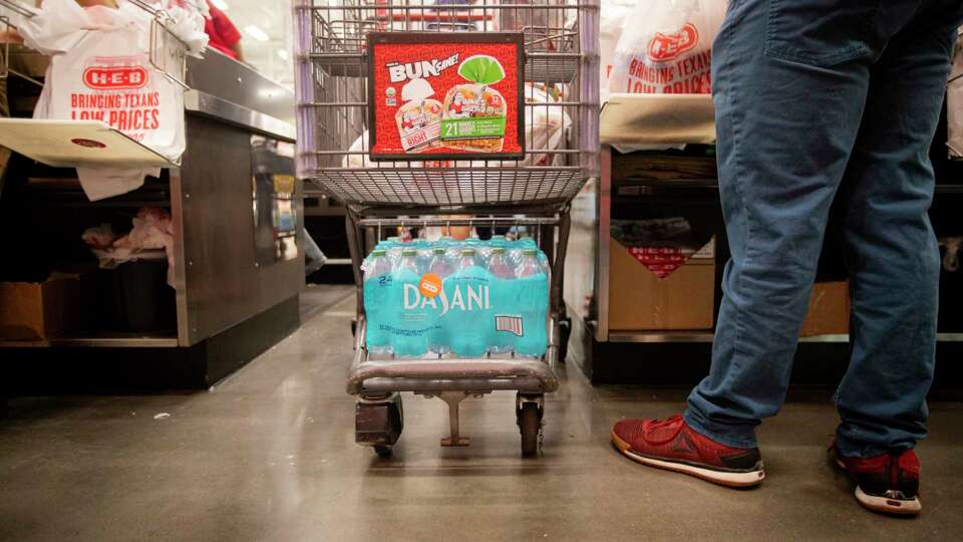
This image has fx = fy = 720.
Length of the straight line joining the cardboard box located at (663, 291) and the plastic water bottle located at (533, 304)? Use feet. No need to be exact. It's about 2 ft.
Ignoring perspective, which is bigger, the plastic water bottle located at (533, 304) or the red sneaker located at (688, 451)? The red sneaker is larger.
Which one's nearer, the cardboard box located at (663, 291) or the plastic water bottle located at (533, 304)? The plastic water bottle sits closer.
